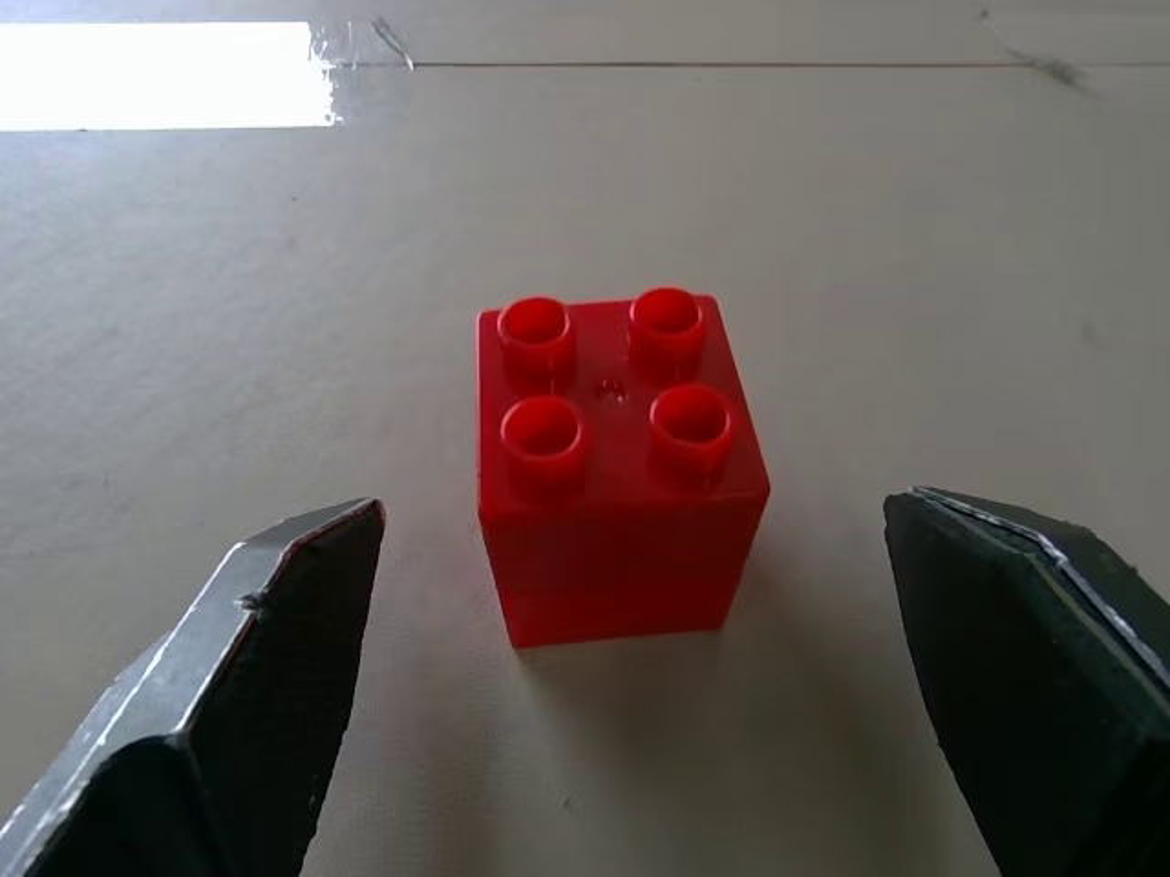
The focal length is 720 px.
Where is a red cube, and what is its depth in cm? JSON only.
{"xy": [624, 475], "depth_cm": 8.1}
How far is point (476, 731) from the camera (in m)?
0.10
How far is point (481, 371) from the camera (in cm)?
8.8
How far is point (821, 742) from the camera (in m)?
0.10
